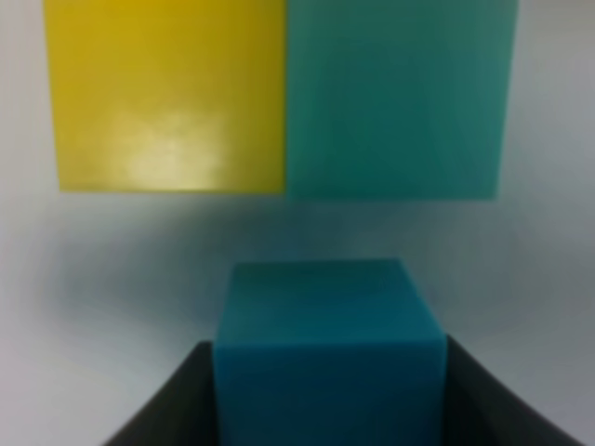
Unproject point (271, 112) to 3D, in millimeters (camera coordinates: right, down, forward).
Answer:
(-5, -19, 98)

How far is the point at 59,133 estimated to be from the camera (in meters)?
0.097

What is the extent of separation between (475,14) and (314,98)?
30 millimetres

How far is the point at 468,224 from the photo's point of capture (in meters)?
0.148

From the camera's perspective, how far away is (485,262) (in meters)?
0.151

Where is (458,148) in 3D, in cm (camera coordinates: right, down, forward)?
(2.8, -1.3, 10.1)

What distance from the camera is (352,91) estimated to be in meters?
0.097

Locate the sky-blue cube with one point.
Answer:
(324, 307)

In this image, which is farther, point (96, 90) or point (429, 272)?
point (429, 272)

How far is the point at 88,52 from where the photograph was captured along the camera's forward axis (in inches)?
3.72

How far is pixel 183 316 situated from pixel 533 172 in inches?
3.86

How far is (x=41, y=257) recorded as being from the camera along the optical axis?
14.6 cm

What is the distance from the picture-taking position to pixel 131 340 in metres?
0.151

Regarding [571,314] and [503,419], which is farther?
[571,314]

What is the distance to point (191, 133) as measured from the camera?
98mm

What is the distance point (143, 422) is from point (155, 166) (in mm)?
44

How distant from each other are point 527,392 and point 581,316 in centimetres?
6.3

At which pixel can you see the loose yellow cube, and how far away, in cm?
(167, 93), 9.7 cm
